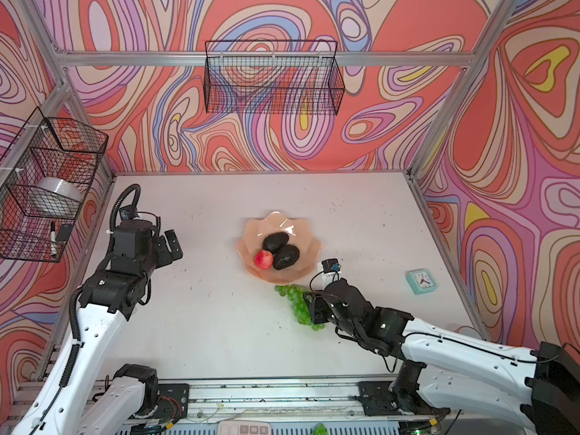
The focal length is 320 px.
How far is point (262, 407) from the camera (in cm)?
74.4
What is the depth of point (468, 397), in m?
0.551
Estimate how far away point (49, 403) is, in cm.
40.1
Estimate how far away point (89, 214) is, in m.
1.132
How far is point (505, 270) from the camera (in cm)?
83.2
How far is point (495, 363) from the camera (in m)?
0.470
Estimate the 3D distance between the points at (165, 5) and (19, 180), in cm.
56.9
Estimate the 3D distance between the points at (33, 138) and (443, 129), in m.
1.249
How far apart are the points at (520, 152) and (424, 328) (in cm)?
54.6
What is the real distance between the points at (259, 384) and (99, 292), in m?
0.491
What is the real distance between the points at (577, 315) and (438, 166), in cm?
60.7
